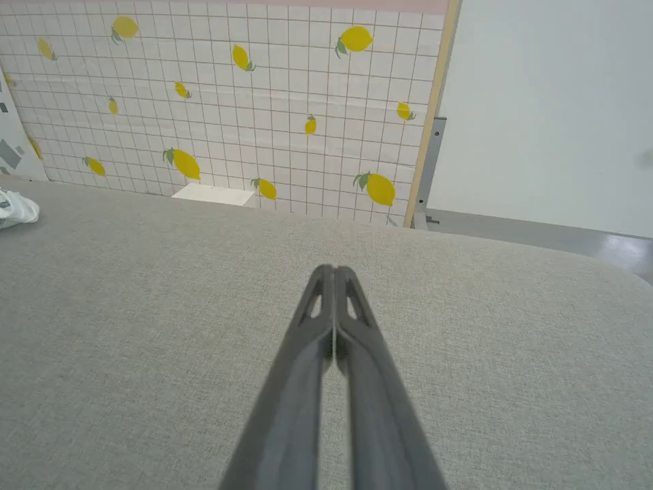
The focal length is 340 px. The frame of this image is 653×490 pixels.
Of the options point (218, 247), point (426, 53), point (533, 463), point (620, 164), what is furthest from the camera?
point (620, 164)

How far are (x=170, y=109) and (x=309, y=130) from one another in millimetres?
408

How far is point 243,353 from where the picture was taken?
0.262m

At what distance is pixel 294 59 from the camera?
803 millimetres

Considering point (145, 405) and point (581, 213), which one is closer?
point (145, 405)

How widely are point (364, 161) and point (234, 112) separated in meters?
0.379

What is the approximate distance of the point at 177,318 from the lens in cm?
28.7

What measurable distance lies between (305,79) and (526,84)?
1.936 feet

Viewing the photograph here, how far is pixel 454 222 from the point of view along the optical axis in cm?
114.4

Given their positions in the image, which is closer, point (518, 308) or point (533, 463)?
point (533, 463)

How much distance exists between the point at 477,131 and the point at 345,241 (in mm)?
773

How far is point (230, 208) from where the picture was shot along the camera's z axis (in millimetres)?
471

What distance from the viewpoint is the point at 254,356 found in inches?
10.20

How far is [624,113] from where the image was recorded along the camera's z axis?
0.878m

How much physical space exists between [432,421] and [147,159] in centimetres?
110.2

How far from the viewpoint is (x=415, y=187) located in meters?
0.911

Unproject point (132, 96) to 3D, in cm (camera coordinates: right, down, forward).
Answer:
(-55.4, -42.3, 93.2)

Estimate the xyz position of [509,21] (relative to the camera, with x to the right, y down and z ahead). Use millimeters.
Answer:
(458, -560, 823)

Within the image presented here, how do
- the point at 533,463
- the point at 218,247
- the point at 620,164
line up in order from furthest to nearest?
the point at 620,164 → the point at 218,247 → the point at 533,463

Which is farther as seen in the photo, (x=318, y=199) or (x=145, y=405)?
(x=318, y=199)

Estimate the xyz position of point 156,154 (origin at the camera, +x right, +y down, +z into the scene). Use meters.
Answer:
(-0.526, -0.281, 1.020)

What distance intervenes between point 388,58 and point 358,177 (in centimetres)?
29.7

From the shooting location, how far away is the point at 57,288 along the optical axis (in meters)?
0.308
